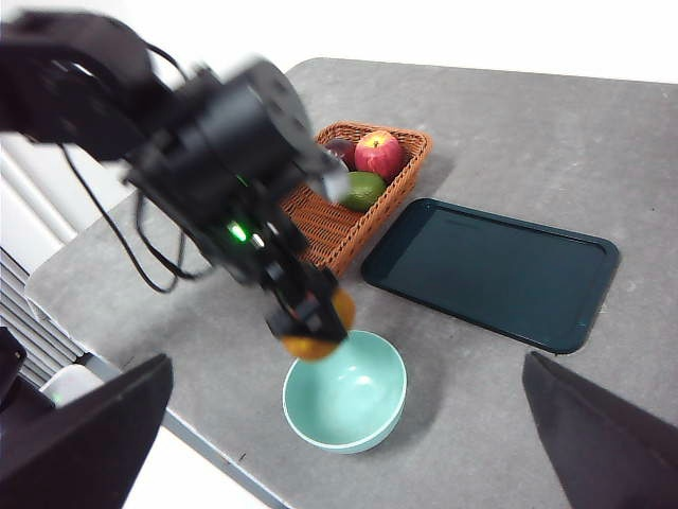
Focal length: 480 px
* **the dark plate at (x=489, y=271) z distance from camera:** 56.2 centimeters
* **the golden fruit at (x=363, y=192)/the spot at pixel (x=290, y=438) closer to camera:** the spot at pixel (x=290, y=438)
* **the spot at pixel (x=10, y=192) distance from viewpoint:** 131.3 centimeters
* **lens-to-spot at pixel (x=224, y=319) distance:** 61.7 centimeters
